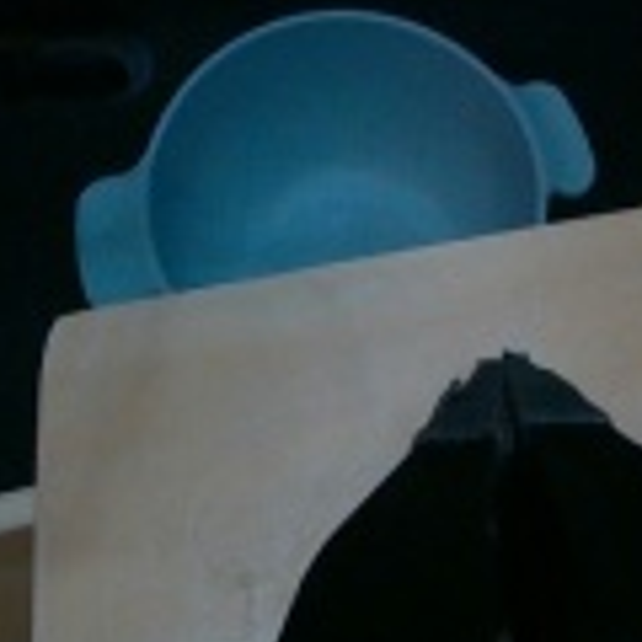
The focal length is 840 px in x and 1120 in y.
Operator: Tell me how far it is between point (361, 628) and the blue-grey bowl at (334, 163). In cm, please.
Robot: approx. 23.2cm
Operator: Distance of point (205, 387) relative to point (227, 494) in cm?
Robot: approx. 1.6cm
Operator: Please give distance of point (104, 617) from point (516, 457). In cm, please.
Robot: approx. 6.5cm
